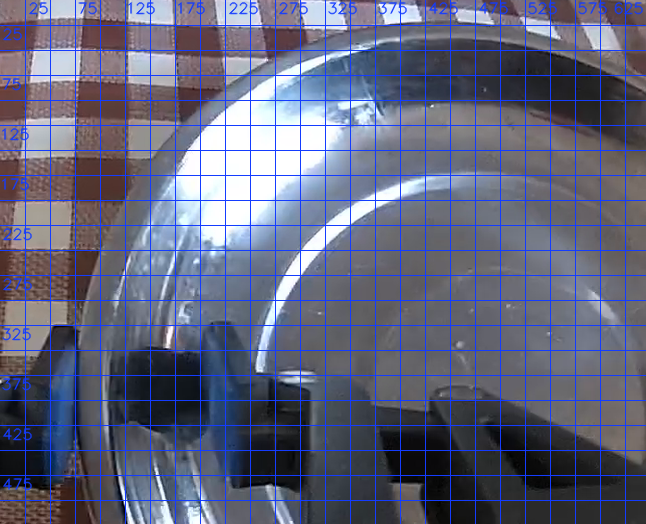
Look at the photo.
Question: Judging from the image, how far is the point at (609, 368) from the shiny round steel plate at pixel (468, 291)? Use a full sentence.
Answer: The straight-line distance between the point at (609, 368) and the shiny round steel plate at pixel (468, 291) is 4.6 centimeters.

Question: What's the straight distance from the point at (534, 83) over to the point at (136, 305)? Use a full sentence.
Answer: Going straight from the point at (534, 83) to the point at (136, 305) covers 13.6 centimeters.

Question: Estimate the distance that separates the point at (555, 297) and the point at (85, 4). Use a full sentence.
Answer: The vector from the point at (555, 297) to the point at (85, 4) has a length of 17.7 centimeters.

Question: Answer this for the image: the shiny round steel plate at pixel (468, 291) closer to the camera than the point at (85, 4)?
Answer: yes

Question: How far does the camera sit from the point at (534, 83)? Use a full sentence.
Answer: The image puts the point at (534, 83) at a depth of 21.5 centimeters.

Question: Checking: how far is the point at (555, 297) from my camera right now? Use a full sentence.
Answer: In this image, the depth of the point at (555, 297) is roughly 20.1 centimeters.

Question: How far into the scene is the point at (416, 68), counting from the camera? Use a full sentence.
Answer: Along the camera's viewing axis, the point at (416, 68) is 20.6 centimeters out.

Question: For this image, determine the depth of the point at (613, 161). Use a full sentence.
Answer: Measured from the camera, the point at (613, 161) is 21.7 centimeters away.

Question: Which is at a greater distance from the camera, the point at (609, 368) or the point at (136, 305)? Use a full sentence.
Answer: Comparing how far the point at (609, 368) and the point at (136, 305) are from the camera, the farther is the point at (609, 368).

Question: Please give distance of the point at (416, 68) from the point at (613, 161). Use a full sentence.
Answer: The point at (613, 161) lies at a distance from the point at (416, 68) of about 6.9 centimeters.

